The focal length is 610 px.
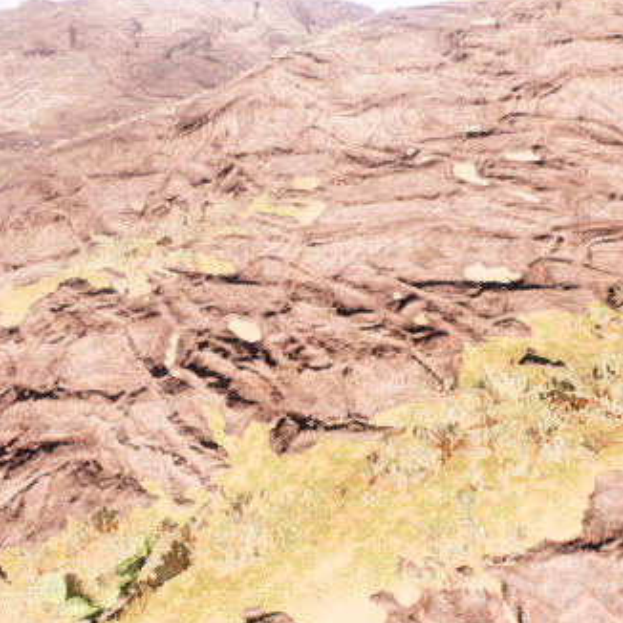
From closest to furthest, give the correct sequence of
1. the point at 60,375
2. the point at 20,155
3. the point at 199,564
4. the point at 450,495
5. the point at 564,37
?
the point at 450,495 → the point at 199,564 → the point at 60,375 → the point at 564,37 → the point at 20,155

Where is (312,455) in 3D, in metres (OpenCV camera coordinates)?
(0.02, 1.13, 5.04)

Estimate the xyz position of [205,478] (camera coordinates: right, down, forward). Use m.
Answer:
(-0.86, 1.35, 5.20)

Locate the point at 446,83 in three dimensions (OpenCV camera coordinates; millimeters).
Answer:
(2222, -3782, 9695)

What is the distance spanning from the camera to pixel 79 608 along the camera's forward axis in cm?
381

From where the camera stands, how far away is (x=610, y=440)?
3.64m

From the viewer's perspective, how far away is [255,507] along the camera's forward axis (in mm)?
4740

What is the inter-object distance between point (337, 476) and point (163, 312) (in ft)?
10.2

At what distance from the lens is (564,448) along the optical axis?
385cm

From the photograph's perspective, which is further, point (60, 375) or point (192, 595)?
point (60, 375)

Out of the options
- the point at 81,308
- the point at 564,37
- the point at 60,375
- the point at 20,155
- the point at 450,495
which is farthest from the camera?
the point at 20,155

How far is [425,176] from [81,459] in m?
5.26

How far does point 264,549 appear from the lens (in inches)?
160

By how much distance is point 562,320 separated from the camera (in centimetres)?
546

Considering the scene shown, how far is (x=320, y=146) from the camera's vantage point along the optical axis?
31.4 ft

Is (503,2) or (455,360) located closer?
(455,360)

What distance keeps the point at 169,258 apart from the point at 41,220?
15.1ft

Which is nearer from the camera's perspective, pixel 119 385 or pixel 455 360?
pixel 455 360

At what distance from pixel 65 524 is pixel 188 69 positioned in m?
28.3

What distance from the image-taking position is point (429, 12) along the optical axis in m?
11.6

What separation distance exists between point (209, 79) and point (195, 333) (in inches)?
980

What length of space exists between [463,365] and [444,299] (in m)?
0.92

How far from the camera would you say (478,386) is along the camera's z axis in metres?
5.00
